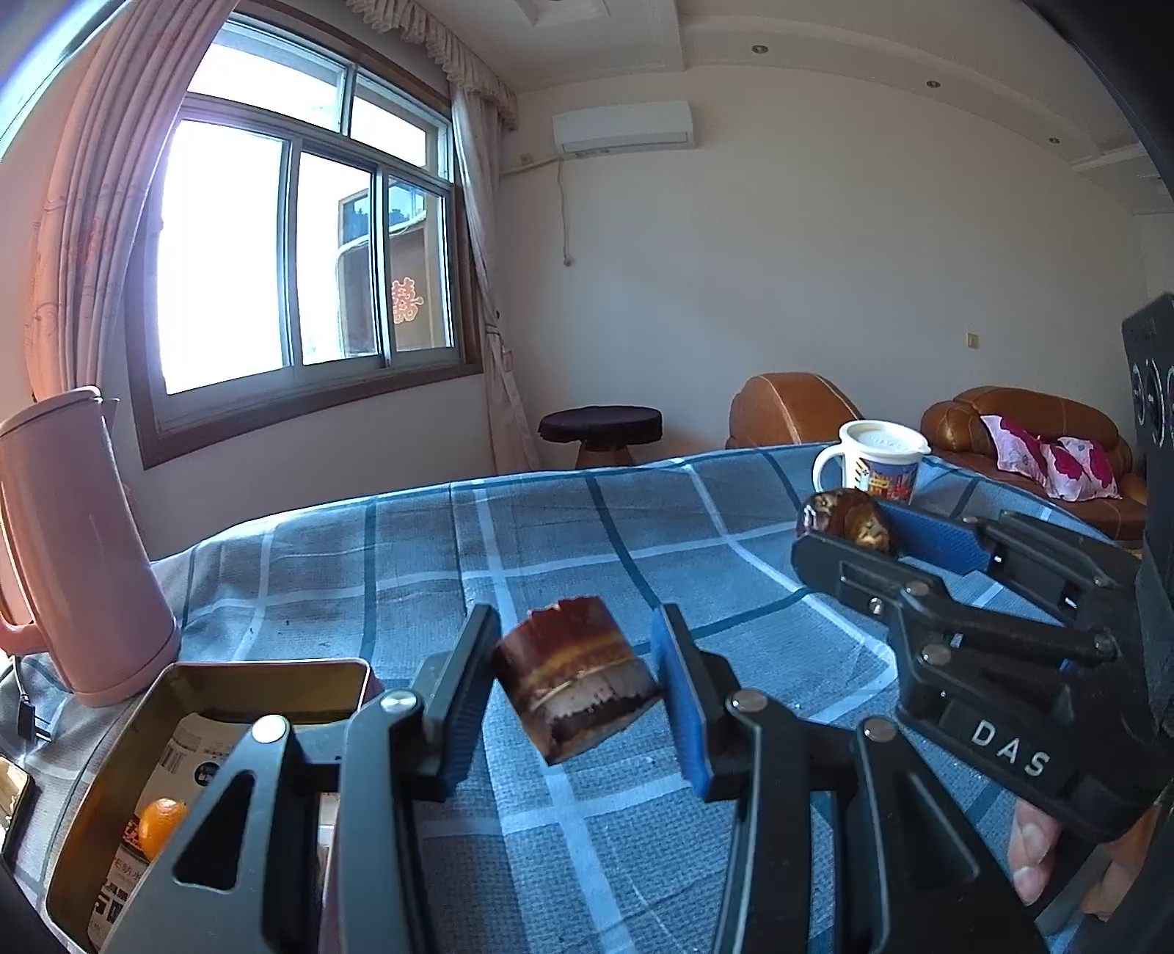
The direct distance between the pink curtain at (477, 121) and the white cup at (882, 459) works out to 250cm.
